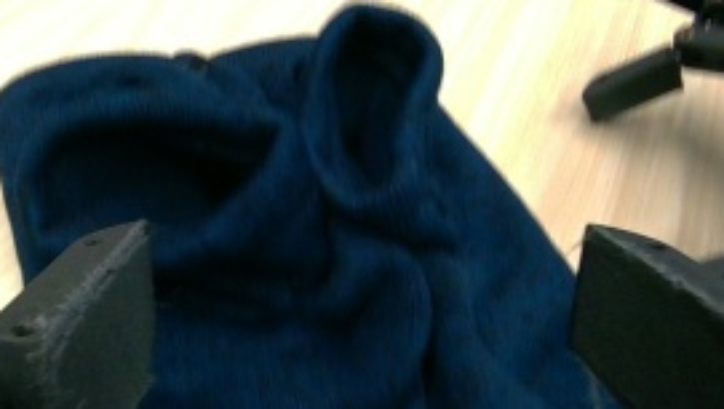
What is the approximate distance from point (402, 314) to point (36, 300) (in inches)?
4.15

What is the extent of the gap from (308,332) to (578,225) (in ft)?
0.450

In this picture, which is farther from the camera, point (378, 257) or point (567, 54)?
point (567, 54)

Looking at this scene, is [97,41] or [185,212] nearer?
[185,212]

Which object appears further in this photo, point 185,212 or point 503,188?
point 503,188

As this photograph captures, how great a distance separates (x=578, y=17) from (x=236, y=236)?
27.3 centimetres

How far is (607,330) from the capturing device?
9.1 centimetres

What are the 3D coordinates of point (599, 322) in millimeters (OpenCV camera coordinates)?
(37, 18, 93)

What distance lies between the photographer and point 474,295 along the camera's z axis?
192 millimetres

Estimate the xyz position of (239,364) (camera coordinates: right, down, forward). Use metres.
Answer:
(-0.034, 0.044, 0.155)

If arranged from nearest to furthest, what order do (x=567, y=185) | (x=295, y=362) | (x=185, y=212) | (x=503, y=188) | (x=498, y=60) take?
(x=295, y=362)
(x=185, y=212)
(x=503, y=188)
(x=567, y=185)
(x=498, y=60)

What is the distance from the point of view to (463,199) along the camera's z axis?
220 mm

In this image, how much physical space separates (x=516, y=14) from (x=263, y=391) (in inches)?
10.45

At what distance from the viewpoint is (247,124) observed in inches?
6.97

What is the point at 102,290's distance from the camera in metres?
0.073

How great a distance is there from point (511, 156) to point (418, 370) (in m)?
0.138

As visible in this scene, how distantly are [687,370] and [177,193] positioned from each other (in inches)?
5.84

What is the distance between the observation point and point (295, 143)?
172mm

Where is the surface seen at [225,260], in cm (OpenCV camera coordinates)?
(-3.9, 1.6, 16.1)

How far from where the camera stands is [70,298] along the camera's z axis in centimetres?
6.8

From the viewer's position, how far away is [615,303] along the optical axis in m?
0.089

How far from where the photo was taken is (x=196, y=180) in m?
0.185

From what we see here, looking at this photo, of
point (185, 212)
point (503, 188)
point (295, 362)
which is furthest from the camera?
point (503, 188)
